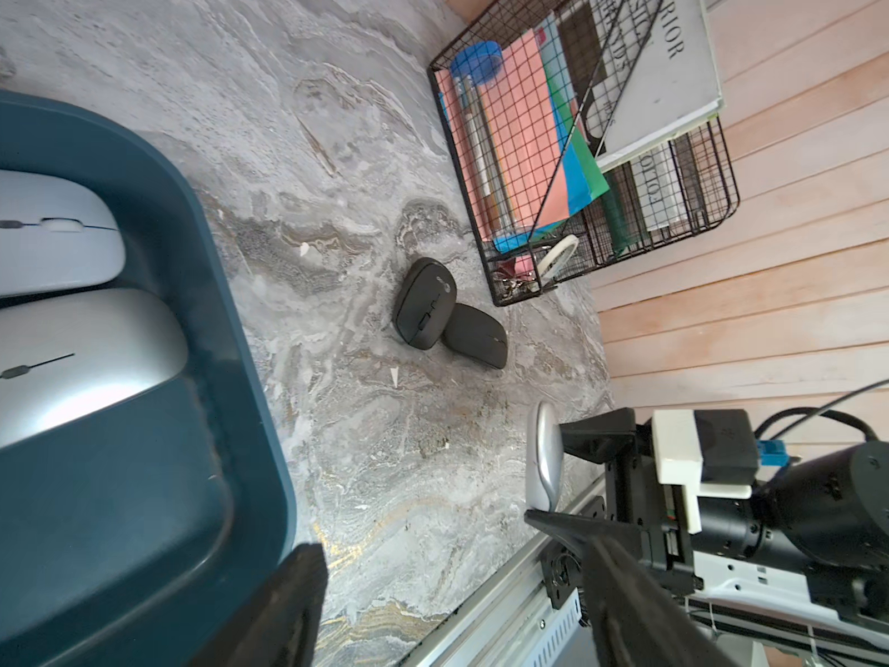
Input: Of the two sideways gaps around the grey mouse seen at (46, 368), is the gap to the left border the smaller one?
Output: yes
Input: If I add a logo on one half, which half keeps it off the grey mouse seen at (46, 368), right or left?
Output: right
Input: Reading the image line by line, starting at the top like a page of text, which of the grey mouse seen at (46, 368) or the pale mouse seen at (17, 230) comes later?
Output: the grey mouse
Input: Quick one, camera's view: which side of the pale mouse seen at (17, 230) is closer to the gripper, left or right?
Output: right
